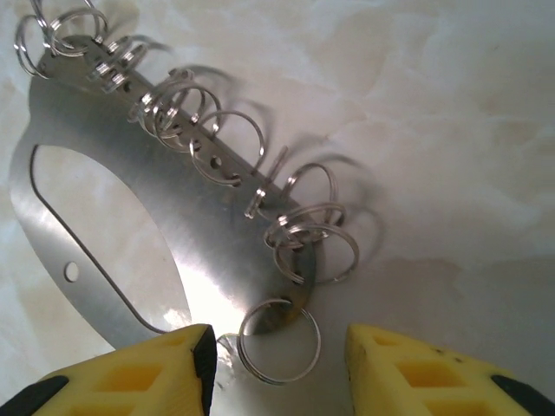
**What's the camera's distance to the spot at (532,225)?**
8.3 cm, roughly.

**Q: distance between the spot at (86,341) and the plate at (147,217)?**
Best guess: 5.3 cm.

**From where this photo was taken, how far away is the plate at (147,217)?**
I'd say 12.1 cm.

**how far apart the spot at (62,157) and the spot at (532,225)**
Close to 16.3 cm.

**What is the true 3D distance from the spot at (340,237) to the spot at (244,339)?**
Roughly 4.3 cm in a straight line.

**The spot at (501,354) and the spot at (244,339): which one is nearer to the camera?**
The spot at (501,354) is in front.

**Is the spot at (62,157) or is the spot at (340,237) the farther one from the camera?**
The spot at (62,157), it's more distant.

**Please report the distance between the lens and the spot at (533,261).**
Its depth is about 8.3 cm.

